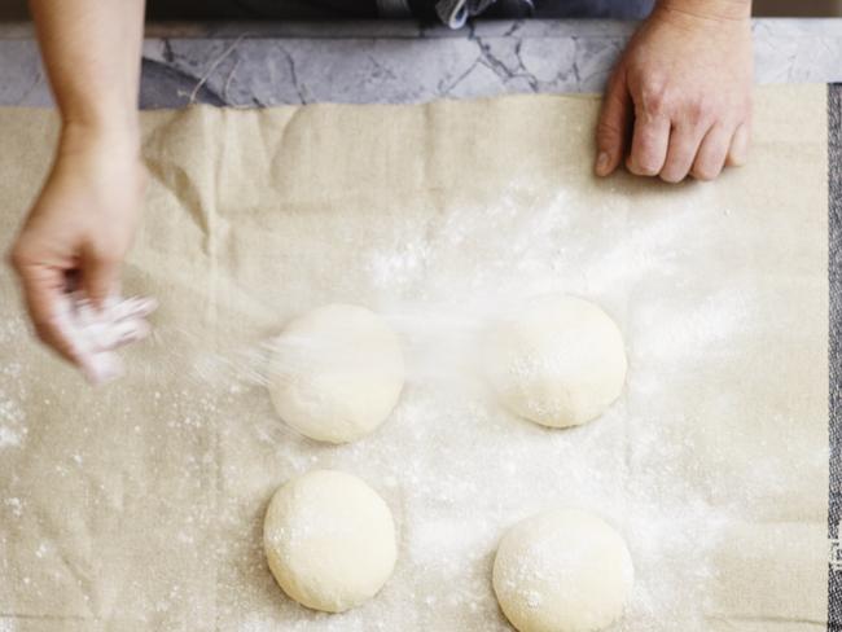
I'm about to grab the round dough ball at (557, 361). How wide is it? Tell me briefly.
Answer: The physical width of the round dough ball at (557, 361) comes out to 0.103 m.
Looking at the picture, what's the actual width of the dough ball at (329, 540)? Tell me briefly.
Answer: In reality, the dough ball at (329, 540) is 0.097 m wide.
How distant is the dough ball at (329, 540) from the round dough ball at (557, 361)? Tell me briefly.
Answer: Straight-line distance, the round dough ball at (557, 361) to the dough ball at (329, 540): 0.214 m.
